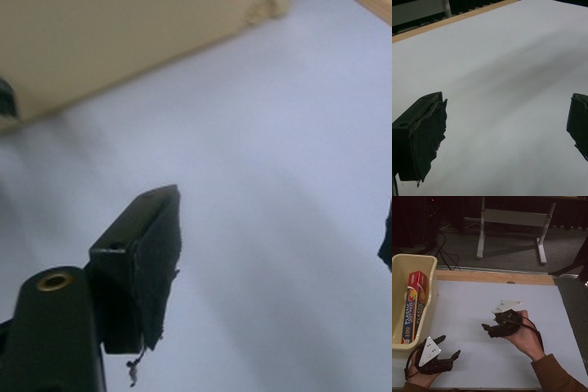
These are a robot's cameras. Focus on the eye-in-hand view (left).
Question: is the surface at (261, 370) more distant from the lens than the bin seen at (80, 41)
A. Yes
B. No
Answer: B

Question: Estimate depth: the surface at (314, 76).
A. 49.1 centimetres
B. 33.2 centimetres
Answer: B

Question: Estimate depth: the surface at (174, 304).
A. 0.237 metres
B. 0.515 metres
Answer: A

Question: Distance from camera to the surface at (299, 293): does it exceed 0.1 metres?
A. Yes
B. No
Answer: A

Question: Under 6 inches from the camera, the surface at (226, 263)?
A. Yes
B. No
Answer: B

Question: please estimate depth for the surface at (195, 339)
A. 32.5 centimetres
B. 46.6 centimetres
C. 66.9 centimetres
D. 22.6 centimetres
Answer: D

